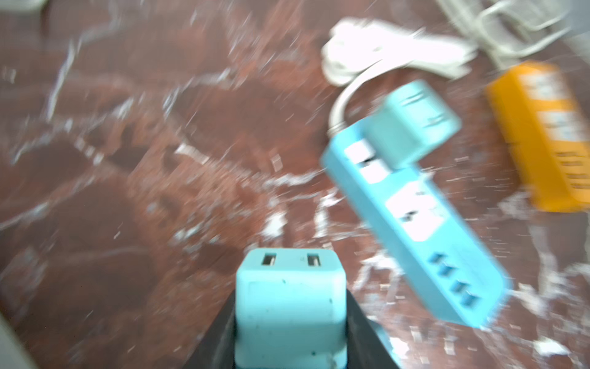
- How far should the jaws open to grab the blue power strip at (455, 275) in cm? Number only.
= 6.2
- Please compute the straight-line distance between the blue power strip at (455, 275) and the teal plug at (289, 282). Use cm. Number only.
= 14.8
